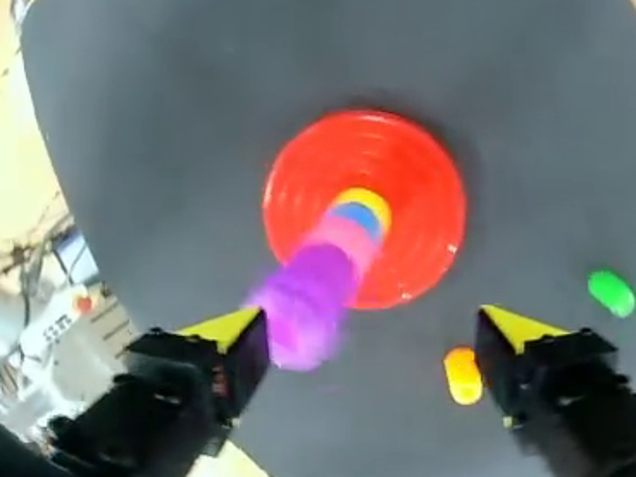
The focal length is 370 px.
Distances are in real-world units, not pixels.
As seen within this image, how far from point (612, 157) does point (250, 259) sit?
35.8cm

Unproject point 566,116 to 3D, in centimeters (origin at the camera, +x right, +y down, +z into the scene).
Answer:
(20.9, -10.0, 24.5)

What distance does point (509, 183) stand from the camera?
27.6cm

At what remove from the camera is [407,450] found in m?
0.393

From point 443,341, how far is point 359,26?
11.94 inches

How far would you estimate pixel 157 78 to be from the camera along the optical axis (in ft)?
1.071

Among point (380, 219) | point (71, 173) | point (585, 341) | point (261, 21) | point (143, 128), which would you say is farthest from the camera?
point (71, 173)

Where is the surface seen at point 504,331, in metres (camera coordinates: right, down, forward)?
(0.052, 0.029, 0.094)

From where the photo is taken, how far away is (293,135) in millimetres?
309

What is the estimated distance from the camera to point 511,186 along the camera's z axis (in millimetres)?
277

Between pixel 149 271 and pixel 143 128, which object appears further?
pixel 149 271

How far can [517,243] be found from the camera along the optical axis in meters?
0.290

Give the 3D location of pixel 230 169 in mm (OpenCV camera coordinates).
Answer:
(-84, -62, 334)

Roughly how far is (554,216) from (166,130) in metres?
0.382

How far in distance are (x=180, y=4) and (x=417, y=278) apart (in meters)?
0.353

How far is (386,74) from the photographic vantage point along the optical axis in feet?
0.901

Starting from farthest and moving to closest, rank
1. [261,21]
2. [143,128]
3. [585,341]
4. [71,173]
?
[71,173], [143,128], [261,21], [585,341]

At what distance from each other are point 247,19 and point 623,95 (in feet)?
1.170

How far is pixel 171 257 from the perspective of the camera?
0.382m

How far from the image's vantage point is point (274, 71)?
29.6cm

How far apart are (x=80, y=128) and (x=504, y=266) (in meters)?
0.500

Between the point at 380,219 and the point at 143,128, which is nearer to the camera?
the point at 380,219

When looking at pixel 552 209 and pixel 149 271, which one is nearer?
pixel 552 209
